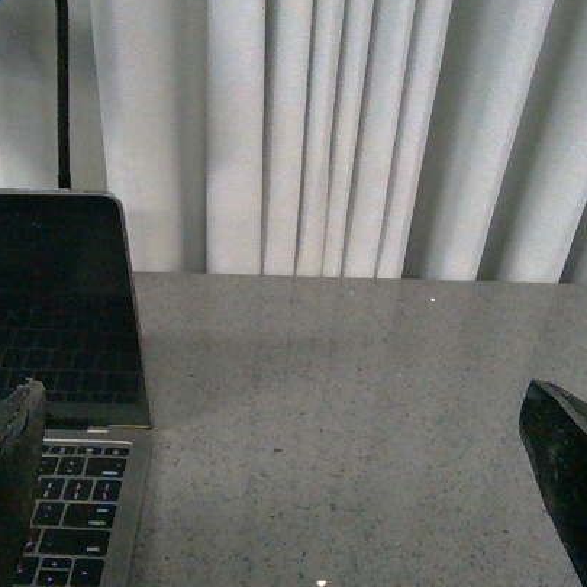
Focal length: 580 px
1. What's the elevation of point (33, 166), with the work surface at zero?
It's 11.4 centimetres up.
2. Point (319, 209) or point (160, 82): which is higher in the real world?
Point (160, 82) is higher.
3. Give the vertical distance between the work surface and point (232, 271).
It's 0.0 centimetres up.
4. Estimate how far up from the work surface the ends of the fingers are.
I'd estimate 25.6 centimetres.
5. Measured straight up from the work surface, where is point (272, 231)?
It's 5.2 centimetres up.
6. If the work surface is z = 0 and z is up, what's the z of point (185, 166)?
Its height is 11.2 centimetres.
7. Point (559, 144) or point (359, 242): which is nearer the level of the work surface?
It's point (359, 242).
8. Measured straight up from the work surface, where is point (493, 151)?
It's 14.6 centimetres up.
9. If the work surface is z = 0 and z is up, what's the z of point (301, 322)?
It's 0.0 centimetres up.
